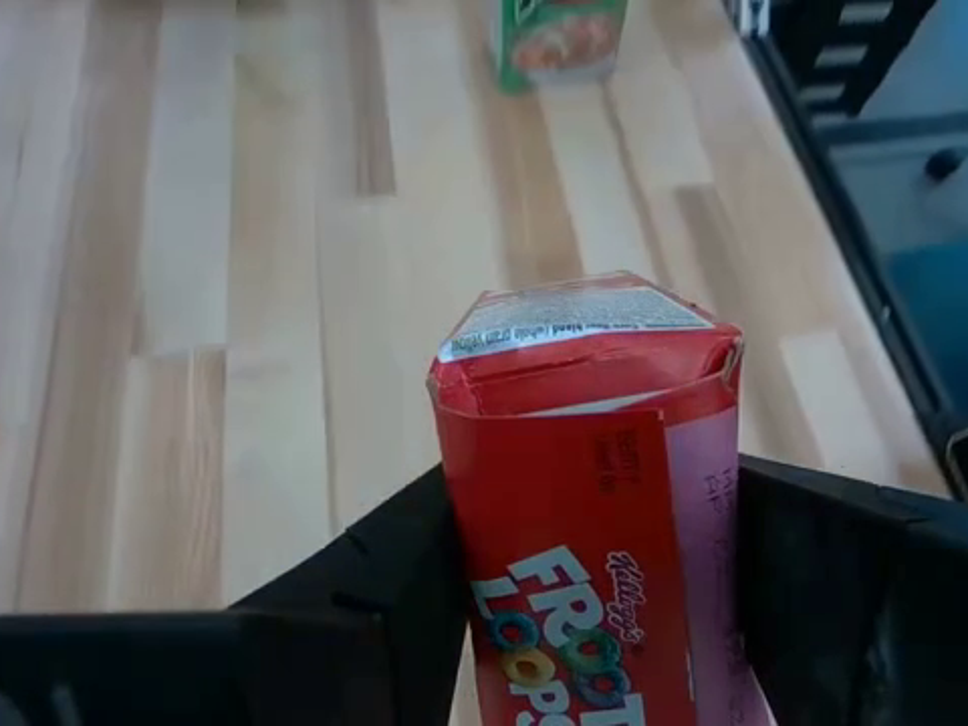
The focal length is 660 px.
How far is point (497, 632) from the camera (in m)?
0.088
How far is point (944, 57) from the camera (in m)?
1.738
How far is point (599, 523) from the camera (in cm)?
8.1
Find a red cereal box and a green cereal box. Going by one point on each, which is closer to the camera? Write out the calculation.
Red cereal box: at (583, 374), depth ~ 7.9 cm
Green cereal box: at (555, 37), depth ~ 36.9 cm
Comparison: 7.9 < 36.9
Closer to the camera: red cereal box
